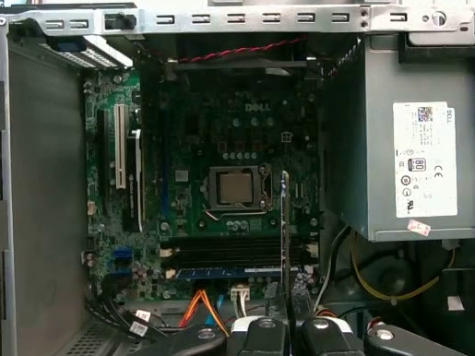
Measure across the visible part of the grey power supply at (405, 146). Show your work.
True span ≈ 11.9 cm
Edges: (405, 64), (405, 240)
Apparent span = 240 - 64 = 176 px
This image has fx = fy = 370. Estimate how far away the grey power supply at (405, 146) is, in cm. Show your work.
Depth = focal length * true span / apparent span = 370 * 11.9 / 176 = 25.0 cm
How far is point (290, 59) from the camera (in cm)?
24.7
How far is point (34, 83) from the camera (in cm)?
30.2
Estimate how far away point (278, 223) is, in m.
0.39
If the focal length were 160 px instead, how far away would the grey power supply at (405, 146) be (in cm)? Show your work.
Depth = focal length * true span / apparent span = 160 * 11.9 / 176 = 10.8 cm
